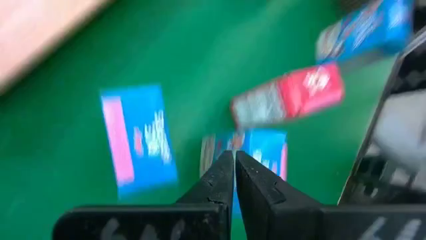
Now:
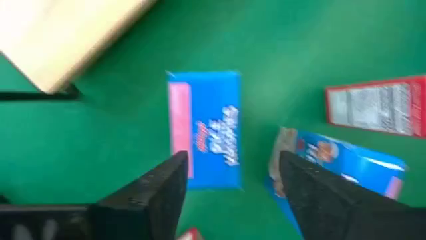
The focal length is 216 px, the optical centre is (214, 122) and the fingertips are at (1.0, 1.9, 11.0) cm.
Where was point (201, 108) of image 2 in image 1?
[134, 117]
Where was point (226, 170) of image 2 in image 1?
[163, 165]
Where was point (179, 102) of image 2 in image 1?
[113, 114]
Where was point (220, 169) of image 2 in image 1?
[157, 166]
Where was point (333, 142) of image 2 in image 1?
[242, 132]
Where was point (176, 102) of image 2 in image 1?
[110, 115]
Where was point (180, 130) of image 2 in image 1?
[117, 137]
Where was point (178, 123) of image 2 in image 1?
[115, 132]
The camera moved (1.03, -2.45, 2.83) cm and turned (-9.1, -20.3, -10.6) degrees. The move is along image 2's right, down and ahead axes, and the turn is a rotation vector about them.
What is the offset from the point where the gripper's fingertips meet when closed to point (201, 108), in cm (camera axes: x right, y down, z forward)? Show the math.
Match in image 1: (134, 117)
Lens distortion: small
Corrected for the turn = (134, 117) rotated by (9.1, 20.3, 10.6) degrees = (218, 76)
Parallax in y = 76 - 108 = -32 px
Pixels from centre = 76 - 122 = -46 px
Depth = (focal length * move down - pixels from centre * move ahead) / parallax = (216 * (-2.45) - (-46) * 2.83) / (-32) = (-529.2 - (-130.18)) / (-32) = -399.02 / (-32) = 12.5 cm
Right of the camera = (x - centre x) * depth / focal length = (201 - 214) * 12.5 / 216 = -0.8 cm
Down from the camera = (y - centre y) * depth / focal length = (108 - 122) * 12.5 / 216 = -0.8 cm
Offset = (right, down, depth) - fingertips = (-0.8, -0.8, 12.5) - (1.0, 1.9, 11.0) = (-1.8, -2.7, 1.5) cm
Between the fingers? no
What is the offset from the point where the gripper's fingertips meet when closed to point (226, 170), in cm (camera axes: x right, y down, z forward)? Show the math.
Match in image 1: (163, 165)
Lens distortion: small
Corrected for the turn = (163, 165) rotated by (9.1, 20.3, 10.6) degrees = (237, 127)
Parallax in y = 127 - 170 = -43 px
Pixels from centre = 127 - 122 = 5 px
Depth = (focal length * move down - pixels from centre * move ahead) / parallax = (216 * (-2.45) - 5 * 2.83) / (-43) = (-529.2 - 14.15) / (-43) = -543.35 / (-43) = 12.6 cm
Right of the camera = (x - centre x) * depth / focal length = (226 - 214) * 12.6 / 216 = 0.7 cm
Down from the camera = (y - centre y) * depth / focal length = (170 - 122) * 12.6 / 216 = 2.8 cm
Offset = (right, down, depth) - fingertips = (0.7, 2.8, 12.6) - (1.0, 1.9, 11.0) = (-0.3, 0.9, 1.6) cm
Between the fingers? maybe
